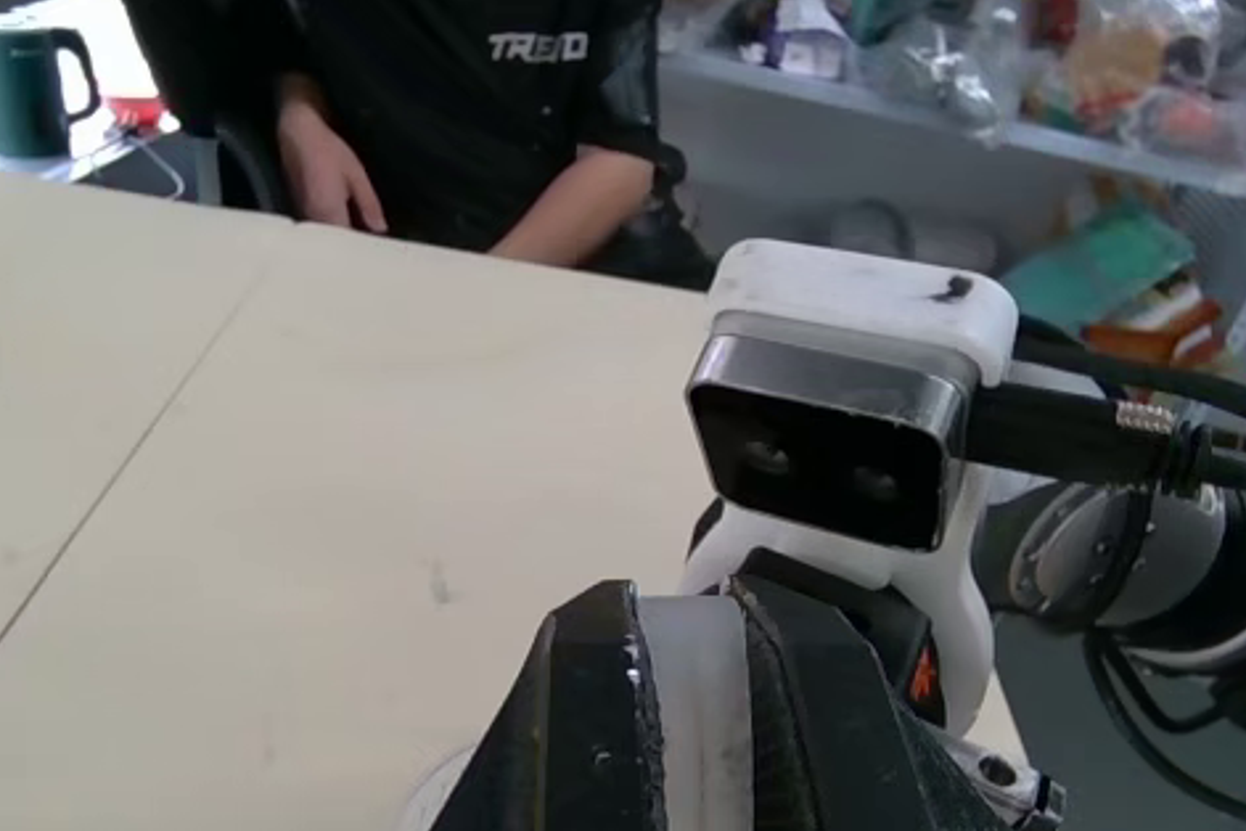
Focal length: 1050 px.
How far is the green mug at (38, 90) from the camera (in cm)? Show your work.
Actual span ≈ 14.8 cm
Endpoints: (28, 31), (50, 153)
Span in the image = sqrt((50 - 28)^2 + (153 - 31)^2) = 124 px
Distance = focal length * actual span / span in the image = 1050 * 14.8 / 124 = 125.3 cm
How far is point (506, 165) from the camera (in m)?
1.01
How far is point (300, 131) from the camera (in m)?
0.95
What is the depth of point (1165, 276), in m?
1.41
